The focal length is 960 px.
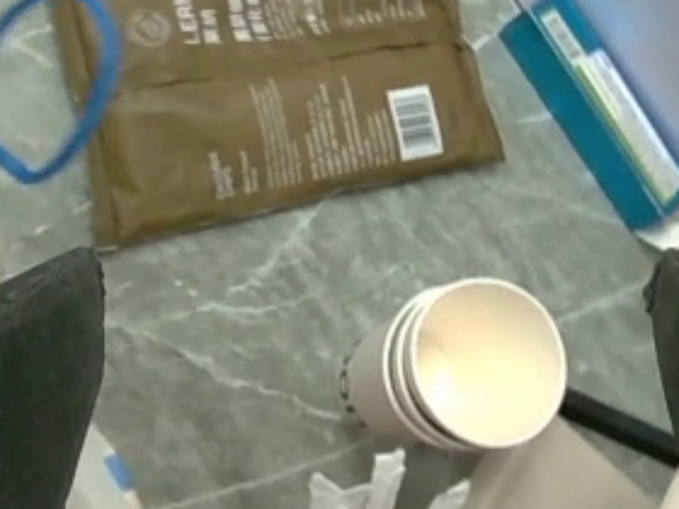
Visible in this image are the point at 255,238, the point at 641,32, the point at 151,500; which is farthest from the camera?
the point at 641,32

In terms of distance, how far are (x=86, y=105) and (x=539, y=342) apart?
0.303 meters

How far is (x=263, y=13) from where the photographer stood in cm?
62.4

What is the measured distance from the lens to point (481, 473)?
62.0 cm

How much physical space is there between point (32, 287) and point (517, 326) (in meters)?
0.408

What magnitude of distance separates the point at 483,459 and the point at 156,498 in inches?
8.15

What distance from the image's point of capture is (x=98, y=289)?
0.150 metres

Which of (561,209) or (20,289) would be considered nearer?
(20,289)

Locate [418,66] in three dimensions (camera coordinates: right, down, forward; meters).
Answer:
(0.055, -0.130, 0.649)

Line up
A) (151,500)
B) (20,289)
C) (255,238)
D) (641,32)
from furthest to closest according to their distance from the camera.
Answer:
(641,32) > (255,238) > (151,500) > (20,289)

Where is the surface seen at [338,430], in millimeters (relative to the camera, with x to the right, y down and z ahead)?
(0, 108, 608)

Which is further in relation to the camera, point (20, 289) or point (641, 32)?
point (641, 32)

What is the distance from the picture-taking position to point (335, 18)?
0.643 meters

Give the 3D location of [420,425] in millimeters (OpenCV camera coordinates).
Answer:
(42, 86, 494)

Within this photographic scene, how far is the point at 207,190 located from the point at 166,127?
4.6cm

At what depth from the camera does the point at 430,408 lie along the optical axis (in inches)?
18.69

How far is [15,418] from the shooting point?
12.1cm

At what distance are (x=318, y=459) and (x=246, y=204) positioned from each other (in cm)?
16.2

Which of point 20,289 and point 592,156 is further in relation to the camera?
point 592,156

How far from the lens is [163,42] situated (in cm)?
59.0

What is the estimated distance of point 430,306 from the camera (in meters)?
0.486

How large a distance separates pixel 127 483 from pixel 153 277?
11.74 inches

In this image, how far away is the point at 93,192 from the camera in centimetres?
57.2
